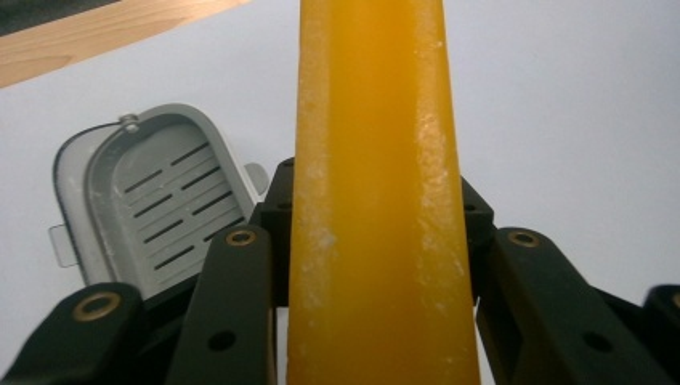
Q1. What's the range from the camera to the orange block seen at (x=376, y=193)? Roughly is fine.
A1. Roughly 3 inches from the viewpoint.

Q2. What's the range from the camera to the spot at (x=326, y=71)? Roughly is fine.
A2. Roughly 3 inches from the viewpoint.

Q3. What's the range from the camera to the spot at (x=140, y=77)? Roughly is fine.
A3. Roughly 10 inches from the viewpoint.

